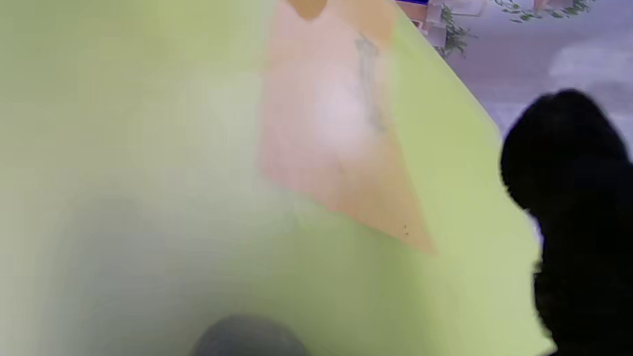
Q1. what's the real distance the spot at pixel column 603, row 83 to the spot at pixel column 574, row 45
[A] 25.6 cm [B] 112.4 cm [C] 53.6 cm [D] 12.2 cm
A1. D

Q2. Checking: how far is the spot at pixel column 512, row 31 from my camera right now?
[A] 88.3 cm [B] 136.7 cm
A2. A

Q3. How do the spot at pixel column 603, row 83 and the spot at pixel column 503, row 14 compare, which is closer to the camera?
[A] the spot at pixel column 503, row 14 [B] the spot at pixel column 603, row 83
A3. B

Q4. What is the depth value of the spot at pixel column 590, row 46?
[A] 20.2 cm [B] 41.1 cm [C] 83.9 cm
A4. C

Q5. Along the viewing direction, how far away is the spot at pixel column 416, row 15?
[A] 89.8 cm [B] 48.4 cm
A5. A

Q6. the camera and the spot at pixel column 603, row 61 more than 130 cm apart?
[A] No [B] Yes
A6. A

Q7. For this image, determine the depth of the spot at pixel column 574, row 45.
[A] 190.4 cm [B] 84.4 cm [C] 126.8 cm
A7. B

